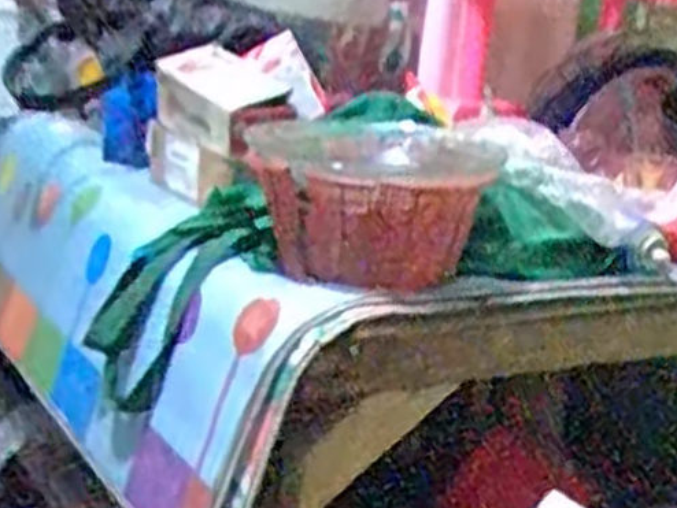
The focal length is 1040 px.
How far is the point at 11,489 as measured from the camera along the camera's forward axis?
130.6 centimetres

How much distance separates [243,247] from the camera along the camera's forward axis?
0.92 m

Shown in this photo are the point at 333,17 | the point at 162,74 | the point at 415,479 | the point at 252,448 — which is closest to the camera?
the point at 252,448

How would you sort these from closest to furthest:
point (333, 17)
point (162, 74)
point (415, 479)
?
1. point (415, 479)
2. point (162, 74)
3. point (333, 17)

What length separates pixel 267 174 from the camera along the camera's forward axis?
0.86 m

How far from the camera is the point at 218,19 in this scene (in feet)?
4.12

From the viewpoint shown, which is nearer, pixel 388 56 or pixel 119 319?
pixel 119 319

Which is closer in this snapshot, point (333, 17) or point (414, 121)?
point (414, 121)

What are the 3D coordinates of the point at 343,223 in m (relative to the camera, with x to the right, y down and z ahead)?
(0.004, -0.023, 0.819)

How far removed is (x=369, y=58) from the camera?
1361mm

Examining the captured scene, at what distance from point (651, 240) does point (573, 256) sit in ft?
0.24

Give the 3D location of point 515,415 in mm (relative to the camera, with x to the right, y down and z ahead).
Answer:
(164, 150, 944)

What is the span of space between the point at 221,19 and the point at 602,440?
65.1cm

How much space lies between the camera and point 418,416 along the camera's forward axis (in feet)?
2.82

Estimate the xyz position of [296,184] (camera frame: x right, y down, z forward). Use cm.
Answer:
(-3.2, -5.5, 83.9)

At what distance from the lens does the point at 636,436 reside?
104.9 centimetres

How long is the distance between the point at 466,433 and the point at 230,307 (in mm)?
238

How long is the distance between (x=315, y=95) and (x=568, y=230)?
34.1 cm

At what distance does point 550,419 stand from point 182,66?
0.51 meters

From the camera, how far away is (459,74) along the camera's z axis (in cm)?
124.9

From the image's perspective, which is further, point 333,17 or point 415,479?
point 333,17

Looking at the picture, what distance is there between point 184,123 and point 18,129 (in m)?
0.41

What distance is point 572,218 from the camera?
0.89 metres
